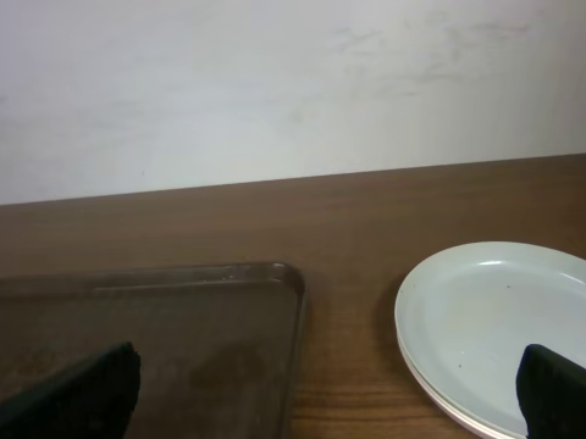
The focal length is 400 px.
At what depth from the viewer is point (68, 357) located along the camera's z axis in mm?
359

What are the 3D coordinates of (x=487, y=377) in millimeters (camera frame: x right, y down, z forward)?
(135, 110, 263)

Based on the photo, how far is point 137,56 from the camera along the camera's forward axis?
1.888 ft

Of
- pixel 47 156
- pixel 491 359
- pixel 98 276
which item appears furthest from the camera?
pixel 47 156

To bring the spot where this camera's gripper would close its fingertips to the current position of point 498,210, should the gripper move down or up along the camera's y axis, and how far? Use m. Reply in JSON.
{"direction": "up", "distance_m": 0.045}

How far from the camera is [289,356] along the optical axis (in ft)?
1.031

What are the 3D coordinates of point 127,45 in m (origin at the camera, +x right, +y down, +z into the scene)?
(-0.230, -0.243, 0.569)

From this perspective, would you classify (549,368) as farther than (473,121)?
No

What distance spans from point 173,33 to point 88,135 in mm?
222

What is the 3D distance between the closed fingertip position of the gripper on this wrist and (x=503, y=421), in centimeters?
20.7

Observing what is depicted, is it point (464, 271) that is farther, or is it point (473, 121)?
point (473, 121)

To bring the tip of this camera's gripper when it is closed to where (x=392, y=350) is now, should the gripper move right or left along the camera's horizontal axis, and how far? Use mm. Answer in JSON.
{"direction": "right", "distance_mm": 70}

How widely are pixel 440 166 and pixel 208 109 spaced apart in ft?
1.184

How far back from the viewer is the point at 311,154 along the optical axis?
61.4 cm

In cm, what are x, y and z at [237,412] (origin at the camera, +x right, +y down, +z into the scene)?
(-3.8, 13.5, 28.0)

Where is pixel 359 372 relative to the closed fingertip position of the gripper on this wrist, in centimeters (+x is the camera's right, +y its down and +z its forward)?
(4.2, 8.0, 19.7)

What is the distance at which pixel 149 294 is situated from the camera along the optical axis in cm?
42.1

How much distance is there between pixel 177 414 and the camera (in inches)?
11.35

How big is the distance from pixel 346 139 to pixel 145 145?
1.032 feet

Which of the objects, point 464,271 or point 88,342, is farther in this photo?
point 88,342

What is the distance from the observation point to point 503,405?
24.4 cm

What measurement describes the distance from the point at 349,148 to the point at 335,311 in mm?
317

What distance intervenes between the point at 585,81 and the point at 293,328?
51.8 cm

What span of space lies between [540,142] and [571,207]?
0.162 m

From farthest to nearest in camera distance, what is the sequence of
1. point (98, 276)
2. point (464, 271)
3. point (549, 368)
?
point (98, 276), point (464, 271), point (549, 368)

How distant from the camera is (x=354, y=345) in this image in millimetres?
314

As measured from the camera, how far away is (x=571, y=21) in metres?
0.475
